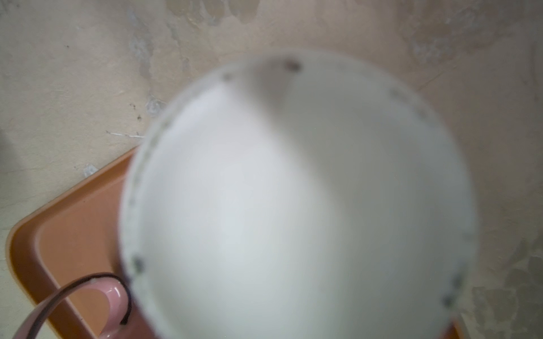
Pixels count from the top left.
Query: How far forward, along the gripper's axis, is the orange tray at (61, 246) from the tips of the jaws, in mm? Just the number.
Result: 45
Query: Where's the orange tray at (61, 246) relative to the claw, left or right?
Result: left
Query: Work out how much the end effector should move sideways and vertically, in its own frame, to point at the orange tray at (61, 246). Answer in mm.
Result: left 159; down 30
